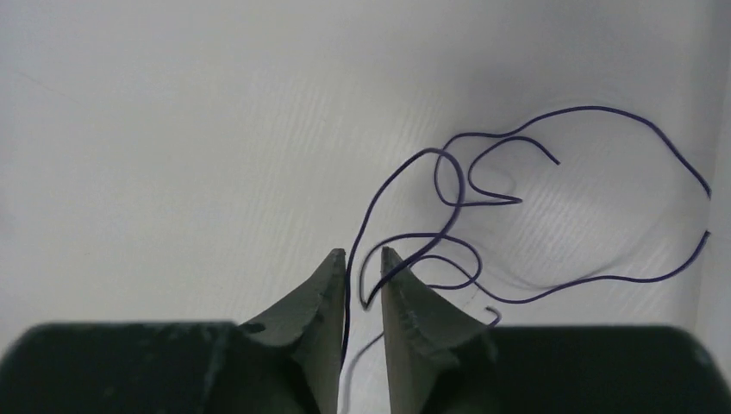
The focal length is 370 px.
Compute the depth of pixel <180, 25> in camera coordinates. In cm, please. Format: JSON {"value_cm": 24}
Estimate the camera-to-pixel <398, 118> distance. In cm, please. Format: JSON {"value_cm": 21}
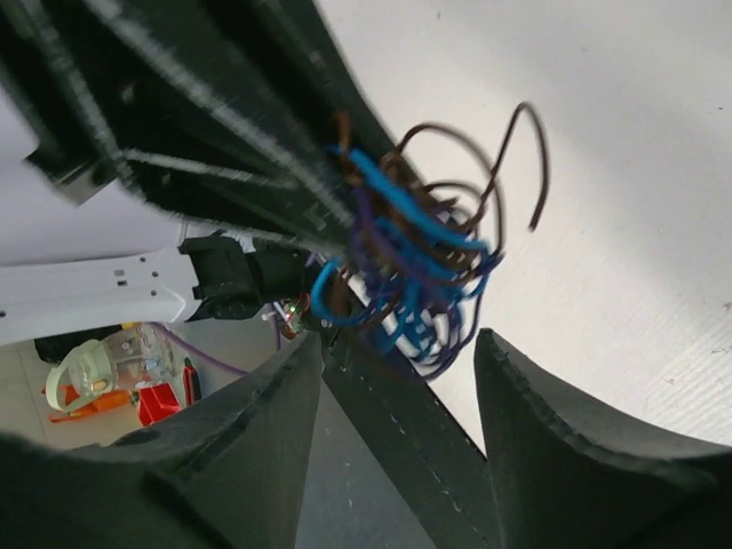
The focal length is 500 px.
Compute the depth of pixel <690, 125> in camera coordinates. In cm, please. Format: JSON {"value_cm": 27}
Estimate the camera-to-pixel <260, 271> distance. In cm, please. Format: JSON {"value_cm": 57}
